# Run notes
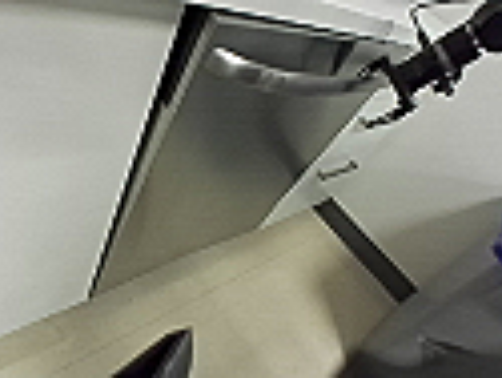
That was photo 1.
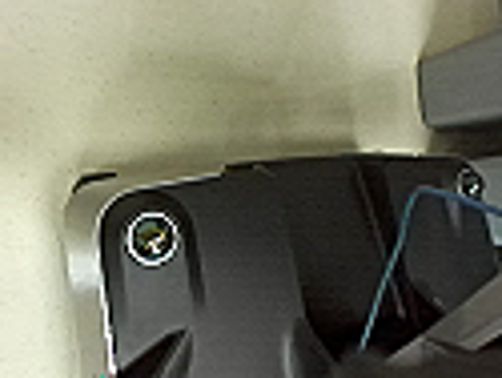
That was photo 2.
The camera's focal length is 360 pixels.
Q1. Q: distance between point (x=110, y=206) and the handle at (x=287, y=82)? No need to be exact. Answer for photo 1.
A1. 38 centimetres

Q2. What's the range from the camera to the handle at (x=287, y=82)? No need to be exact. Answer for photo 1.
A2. 54 centimetres

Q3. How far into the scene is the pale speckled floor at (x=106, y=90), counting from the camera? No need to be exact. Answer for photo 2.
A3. 63 centimetres

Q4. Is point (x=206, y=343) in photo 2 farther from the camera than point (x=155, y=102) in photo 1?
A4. no

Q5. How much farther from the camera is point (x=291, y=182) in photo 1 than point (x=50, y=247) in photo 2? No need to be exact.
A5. 56 centimetres

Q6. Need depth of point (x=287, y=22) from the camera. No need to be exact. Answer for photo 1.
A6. 51 centimetres

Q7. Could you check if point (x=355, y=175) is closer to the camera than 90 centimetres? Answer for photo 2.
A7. yes

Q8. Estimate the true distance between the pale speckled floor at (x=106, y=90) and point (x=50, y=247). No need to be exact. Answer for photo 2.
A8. 28 centimetres

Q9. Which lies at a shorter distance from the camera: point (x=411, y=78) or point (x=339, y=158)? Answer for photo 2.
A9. point (x=339, y=158)

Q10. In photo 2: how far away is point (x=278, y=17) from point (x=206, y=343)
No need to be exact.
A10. 70 centimetres

